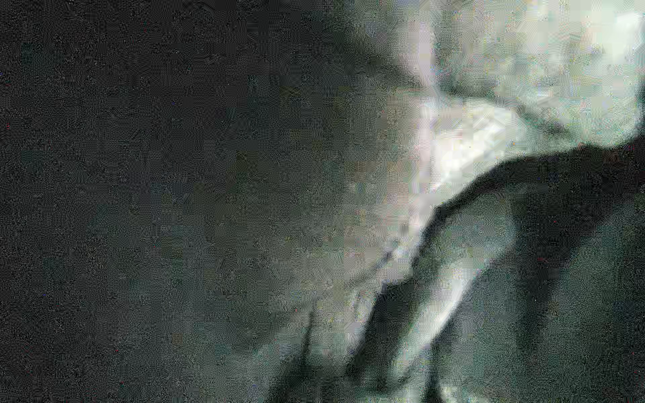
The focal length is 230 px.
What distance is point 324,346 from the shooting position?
0.202 ft

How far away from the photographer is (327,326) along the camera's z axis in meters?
0.066

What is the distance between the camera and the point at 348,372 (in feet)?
0.207
